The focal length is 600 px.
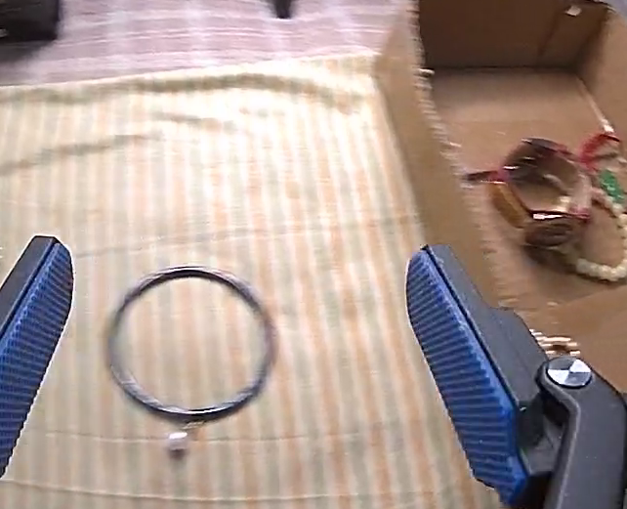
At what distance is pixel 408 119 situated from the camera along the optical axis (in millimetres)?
293

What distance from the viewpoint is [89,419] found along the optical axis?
0.764ft

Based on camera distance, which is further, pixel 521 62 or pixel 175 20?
pixel 521 62

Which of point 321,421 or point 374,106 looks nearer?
point 321,421

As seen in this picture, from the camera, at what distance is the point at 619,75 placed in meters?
0.348

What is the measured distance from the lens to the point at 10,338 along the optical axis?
0.087 m

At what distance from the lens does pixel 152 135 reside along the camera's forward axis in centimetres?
29.5

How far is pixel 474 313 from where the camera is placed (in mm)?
102

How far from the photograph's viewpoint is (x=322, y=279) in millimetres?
285

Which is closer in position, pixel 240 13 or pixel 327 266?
pixel 327 266

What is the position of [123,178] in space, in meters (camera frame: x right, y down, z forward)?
(-0.092, -0.035, 0.282)

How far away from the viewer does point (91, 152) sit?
0.929ft

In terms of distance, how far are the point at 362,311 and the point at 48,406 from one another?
145 millimetres

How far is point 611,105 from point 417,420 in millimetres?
243

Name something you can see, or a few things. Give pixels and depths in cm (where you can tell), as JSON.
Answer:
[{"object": "small pearl pendant", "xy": [177, 444], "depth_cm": 23.6}, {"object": "thin dark ring necklace", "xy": [191, 341]}]

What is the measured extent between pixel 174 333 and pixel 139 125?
112 millimetres

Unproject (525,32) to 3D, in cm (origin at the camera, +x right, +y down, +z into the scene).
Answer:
(13.9, -13.2, 34.8)

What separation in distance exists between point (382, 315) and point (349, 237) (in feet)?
0.139
